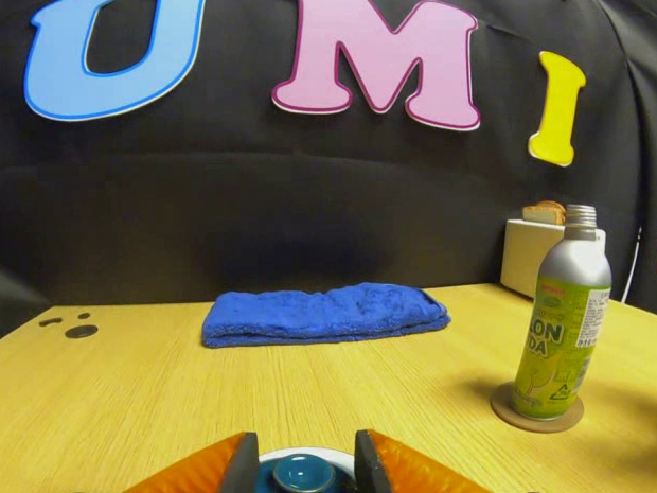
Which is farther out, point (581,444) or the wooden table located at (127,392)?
wooden table located at (127,392)

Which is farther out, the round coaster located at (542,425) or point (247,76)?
point (247,76)

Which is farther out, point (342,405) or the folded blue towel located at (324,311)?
folded blue towel located at (324,311)

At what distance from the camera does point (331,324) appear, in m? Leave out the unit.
0.391

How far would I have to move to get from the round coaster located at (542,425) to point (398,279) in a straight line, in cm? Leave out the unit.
44.5

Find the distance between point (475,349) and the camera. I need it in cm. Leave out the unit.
35.3

